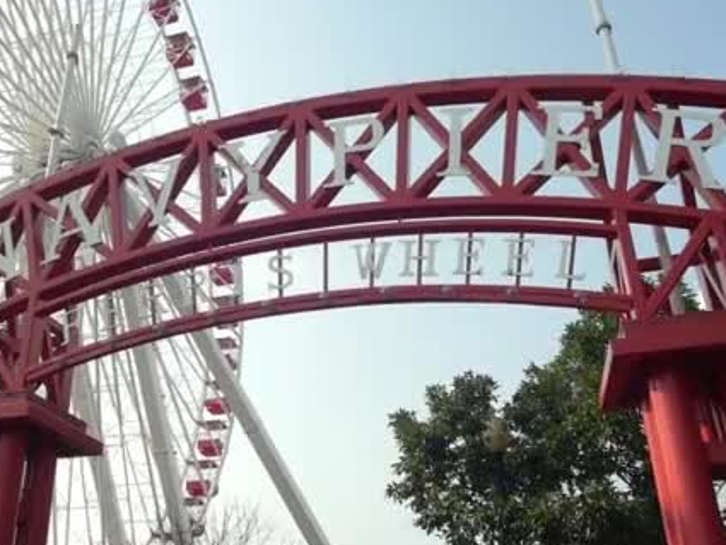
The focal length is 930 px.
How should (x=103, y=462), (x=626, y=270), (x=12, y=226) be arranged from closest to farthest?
1. (x=626, y=270)
2. (x=12, y=226)
3. (x=103, y=462)

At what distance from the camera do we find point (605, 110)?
35.0ft

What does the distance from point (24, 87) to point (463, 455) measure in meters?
13.2

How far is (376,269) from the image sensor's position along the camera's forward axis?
1120 cm

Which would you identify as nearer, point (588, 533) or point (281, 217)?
point (281, 217)

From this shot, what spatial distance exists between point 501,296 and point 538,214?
40.4 inches

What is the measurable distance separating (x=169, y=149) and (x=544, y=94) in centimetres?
467

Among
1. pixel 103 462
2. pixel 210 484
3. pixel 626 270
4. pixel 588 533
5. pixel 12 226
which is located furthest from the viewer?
pixel 210 484

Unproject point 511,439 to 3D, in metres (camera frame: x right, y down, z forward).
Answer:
(3.38, 3.82, 21.47)

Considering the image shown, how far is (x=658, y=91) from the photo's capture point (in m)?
10.7

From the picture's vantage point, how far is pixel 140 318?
2115 cm

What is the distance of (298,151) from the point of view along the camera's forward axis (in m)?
11.3

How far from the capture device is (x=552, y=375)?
22174mm

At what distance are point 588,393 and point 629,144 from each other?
11269 mm

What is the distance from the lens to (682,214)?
10031 mm

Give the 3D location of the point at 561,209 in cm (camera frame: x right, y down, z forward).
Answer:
(219, -70, 1047)

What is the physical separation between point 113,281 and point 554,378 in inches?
515

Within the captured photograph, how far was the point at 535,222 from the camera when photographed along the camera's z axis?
1075cm

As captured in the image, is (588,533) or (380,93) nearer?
(380,93)

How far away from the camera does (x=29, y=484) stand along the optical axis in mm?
11103

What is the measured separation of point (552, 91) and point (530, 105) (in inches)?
12.5

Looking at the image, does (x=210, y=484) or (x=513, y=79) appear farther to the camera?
(x=210, y=484)

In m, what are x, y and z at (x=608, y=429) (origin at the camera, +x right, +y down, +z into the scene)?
(5.14, 3.29, 19.87)
